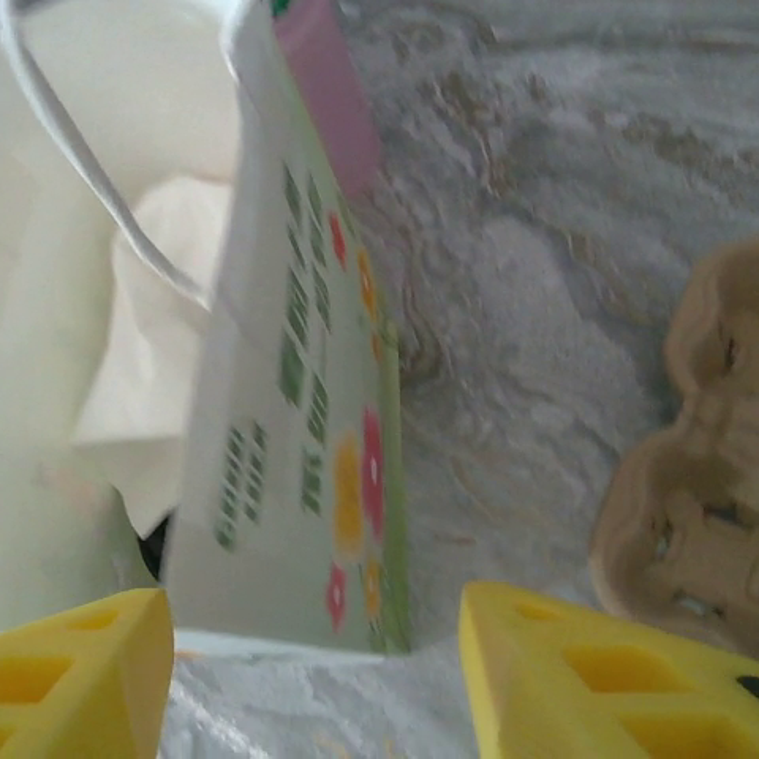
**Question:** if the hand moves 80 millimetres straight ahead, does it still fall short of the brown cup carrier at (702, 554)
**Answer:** Yes.

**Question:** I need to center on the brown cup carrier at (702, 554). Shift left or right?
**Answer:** Right.

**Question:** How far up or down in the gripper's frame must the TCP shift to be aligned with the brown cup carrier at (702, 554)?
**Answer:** 134 millimetres down.

